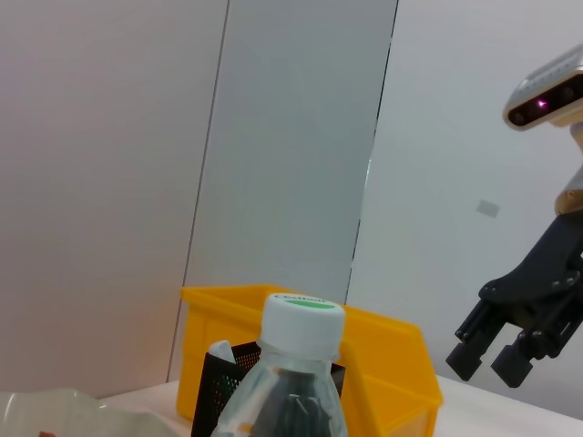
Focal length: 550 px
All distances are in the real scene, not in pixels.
How distant is the spot at (403, 58) from the spot at (55, 343)?
28 in

How far off is the spot at (252, 289) from whoever took this picture?
23 in

Work out how far the spot at (403, 58) is from the camera's viewpoint.
37 in

Given the spot at (57, 241) and the spot at (387, 43), return the one farther from the camera.
the spot at (387, 43)

Report the point-to-point distance between the spot at (252, 289) and the spot at (178, 401).
5 in

the depth at the spot at (204, 421)?
14 in

Estimate the camera's range to the spot at (55, 343).
19 in

